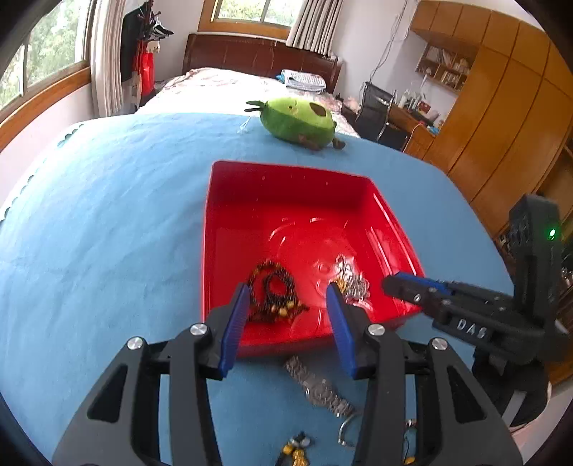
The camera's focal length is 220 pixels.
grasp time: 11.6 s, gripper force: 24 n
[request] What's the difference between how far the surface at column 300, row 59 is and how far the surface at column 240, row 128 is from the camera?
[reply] approx. 1407 millimetres
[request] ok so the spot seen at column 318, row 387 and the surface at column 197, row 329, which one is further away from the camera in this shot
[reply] the spot seen at column 318, row 387
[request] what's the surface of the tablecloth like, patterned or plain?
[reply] plain
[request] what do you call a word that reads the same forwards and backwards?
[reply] it's called a palindrome.
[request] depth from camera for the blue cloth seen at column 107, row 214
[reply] approx. 244 millimetres
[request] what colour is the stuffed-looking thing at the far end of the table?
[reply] green
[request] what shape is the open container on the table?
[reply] rectangular
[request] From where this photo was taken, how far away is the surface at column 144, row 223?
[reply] approx. 254 millimetres
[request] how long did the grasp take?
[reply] 11.6 s
